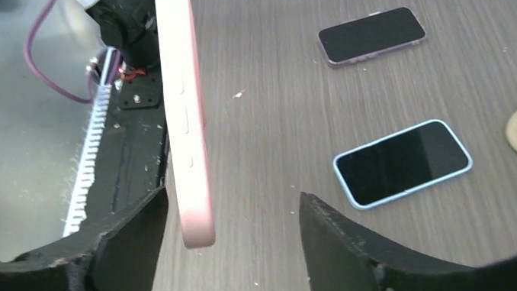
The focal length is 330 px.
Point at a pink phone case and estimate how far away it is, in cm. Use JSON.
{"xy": [176, 30], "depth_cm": 11.5}
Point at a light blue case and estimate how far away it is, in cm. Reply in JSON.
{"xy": [406, 192], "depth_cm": 38.7}
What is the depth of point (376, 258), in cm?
7.4
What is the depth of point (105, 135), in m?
0.510
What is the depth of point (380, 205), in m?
0.396
